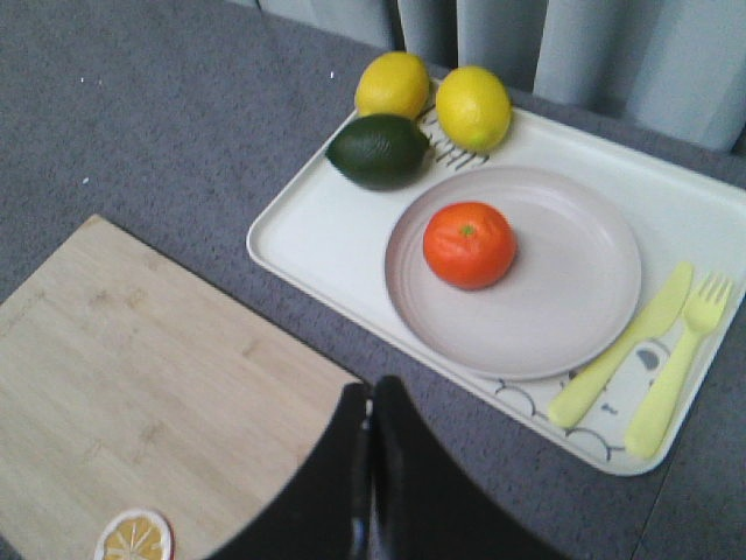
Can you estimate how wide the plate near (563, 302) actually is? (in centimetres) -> About 19.7 centimeters
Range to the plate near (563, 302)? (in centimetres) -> About 45.4 centimeters
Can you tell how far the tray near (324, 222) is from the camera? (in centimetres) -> About 52.8 centimeters
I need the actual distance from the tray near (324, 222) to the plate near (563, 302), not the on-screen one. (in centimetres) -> About 21.9 centimeters
